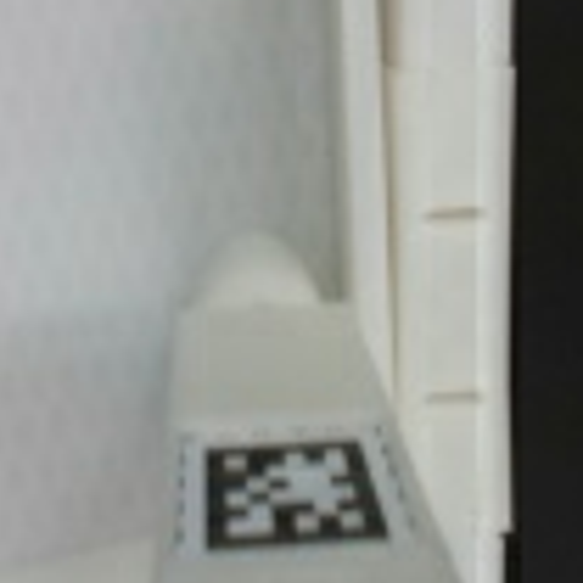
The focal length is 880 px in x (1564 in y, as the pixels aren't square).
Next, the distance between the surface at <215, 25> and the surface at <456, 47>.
5cm

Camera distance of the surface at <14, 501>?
19cm

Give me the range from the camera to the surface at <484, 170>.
16cm

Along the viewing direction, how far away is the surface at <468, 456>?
17cm

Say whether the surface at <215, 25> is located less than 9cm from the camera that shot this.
no

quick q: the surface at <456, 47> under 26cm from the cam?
yes

